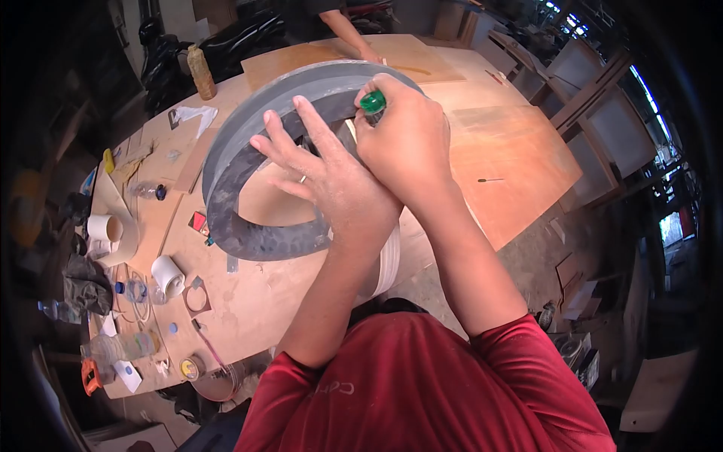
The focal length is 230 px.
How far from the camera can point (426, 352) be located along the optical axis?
0.875 feet

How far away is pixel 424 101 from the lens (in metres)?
0.168

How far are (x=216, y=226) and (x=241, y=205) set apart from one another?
40.3 cm

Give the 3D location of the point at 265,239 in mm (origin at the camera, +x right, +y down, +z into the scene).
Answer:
(-229, 13, 516)

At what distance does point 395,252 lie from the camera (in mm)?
302

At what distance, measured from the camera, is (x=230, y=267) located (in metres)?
0.609

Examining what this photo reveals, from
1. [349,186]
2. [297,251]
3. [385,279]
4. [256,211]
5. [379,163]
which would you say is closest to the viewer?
[379,163]

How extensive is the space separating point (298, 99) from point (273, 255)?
401mm

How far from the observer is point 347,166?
0.687 feet

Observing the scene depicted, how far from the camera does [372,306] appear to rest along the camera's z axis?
55.69 inches

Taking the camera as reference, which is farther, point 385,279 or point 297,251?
point 297,251

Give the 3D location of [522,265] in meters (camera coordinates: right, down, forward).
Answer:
(1.404, 0.271, 1.667)

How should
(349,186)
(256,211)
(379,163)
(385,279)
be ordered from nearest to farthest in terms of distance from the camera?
(379,163) < (349,186) < (385,279) < (256,211)

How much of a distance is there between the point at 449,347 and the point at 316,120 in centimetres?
30.4

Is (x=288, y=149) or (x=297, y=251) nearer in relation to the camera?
(x=288, y=149)

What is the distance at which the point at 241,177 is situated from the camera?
25.3 cm

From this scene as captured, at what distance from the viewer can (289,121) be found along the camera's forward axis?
21.9cm

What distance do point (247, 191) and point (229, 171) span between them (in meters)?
0.497

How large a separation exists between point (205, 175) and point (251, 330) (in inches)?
18.41

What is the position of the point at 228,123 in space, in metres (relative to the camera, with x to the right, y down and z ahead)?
(-0.173, -0.144, 0.238)

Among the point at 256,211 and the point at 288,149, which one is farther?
the point at 256,211

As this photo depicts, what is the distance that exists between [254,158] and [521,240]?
2.077 metres

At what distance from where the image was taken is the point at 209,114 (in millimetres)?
739
